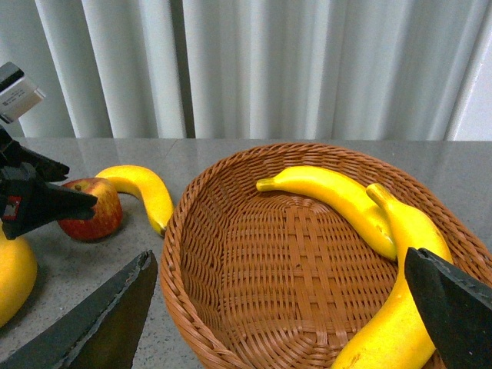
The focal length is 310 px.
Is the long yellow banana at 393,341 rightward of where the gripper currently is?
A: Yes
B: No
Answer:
A
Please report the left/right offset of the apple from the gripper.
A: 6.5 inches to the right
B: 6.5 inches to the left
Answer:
B
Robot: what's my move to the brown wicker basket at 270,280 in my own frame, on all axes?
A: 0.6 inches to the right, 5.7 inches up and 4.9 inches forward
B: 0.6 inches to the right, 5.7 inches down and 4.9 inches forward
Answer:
B
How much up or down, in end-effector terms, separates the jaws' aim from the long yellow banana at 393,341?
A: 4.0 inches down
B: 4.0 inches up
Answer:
A
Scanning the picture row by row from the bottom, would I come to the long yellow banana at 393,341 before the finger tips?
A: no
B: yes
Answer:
B
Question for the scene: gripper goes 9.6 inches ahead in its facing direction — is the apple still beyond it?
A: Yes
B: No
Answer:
B
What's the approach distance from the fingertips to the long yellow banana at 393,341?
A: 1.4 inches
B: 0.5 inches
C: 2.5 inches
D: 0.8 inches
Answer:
A
